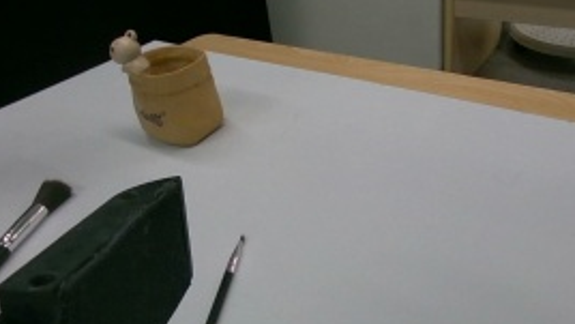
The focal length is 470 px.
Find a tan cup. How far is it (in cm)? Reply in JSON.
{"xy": [174, 95], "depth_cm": 42.0}
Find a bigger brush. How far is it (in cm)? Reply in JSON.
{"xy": [54, 192], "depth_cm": 38.9}
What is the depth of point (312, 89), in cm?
53.1
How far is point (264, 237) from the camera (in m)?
0.337
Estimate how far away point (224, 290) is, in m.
0.296
